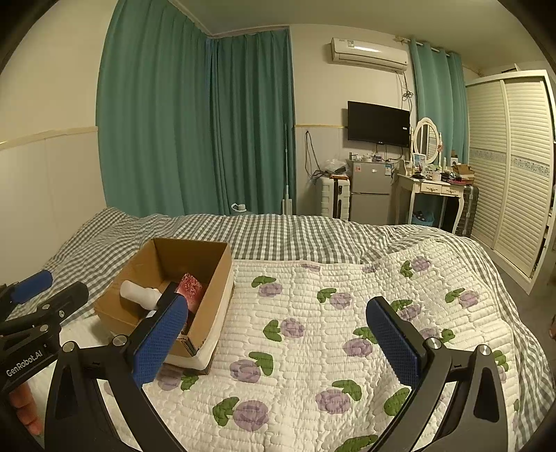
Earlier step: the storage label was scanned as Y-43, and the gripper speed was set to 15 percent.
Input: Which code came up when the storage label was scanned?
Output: Y-43
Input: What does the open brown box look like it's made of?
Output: Cardboard
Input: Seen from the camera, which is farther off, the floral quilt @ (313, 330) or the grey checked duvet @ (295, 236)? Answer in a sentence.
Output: Out of the floral quilt @ (313, 330) and the grey checked duvet @ (295, 236), the one further from the camera is the grey checked duvet.
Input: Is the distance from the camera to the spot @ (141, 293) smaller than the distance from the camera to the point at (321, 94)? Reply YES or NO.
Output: YES
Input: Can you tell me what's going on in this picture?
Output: A black gripper with blue pads reaches over a bed with a flowered quilt and an open box of items, in a bedroom with green curtains, a wall-mounted screen and a dressing table.
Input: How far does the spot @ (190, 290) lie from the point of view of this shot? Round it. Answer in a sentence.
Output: The distance from the camera to the spot @ (190, 290) is 14 inches.
